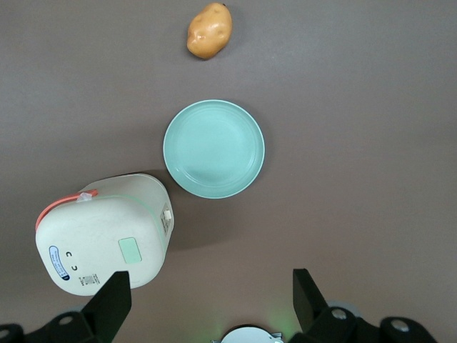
After mirroring the image left-to-right, on which side of the gripper, left or right, would the button near column 129, row 246 sit? right
From the camera's angle, does the button near column 129, row 246 head right if it's pushed at the potato? yes
If pixel rows were numbered from the bottom of the photo upward, which of the potato or the button near column 129, row 246 would sit on a lower-numbered row? the button
